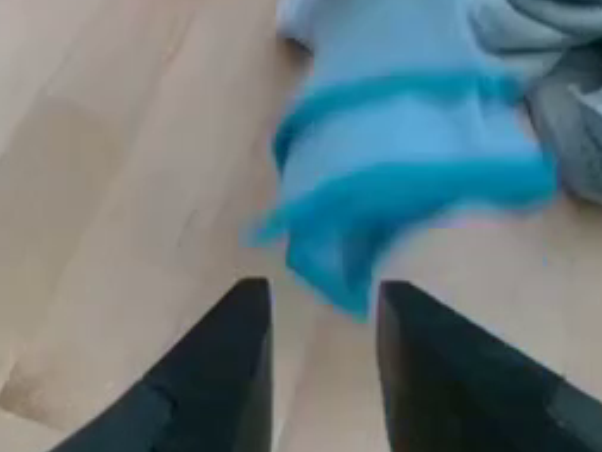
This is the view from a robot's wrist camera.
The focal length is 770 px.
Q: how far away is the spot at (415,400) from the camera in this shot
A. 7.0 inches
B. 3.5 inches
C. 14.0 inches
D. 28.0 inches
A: B
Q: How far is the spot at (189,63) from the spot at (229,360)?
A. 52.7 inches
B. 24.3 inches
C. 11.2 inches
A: C
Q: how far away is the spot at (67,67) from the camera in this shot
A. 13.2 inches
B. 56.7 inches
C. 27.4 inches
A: A
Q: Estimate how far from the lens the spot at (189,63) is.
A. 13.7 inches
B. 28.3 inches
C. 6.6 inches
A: A
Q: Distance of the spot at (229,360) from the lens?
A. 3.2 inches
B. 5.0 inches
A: A
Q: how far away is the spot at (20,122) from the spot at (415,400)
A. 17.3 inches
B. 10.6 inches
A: B
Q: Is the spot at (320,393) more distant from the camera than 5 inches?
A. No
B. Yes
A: B
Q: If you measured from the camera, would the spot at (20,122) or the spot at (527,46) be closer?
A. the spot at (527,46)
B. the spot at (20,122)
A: B
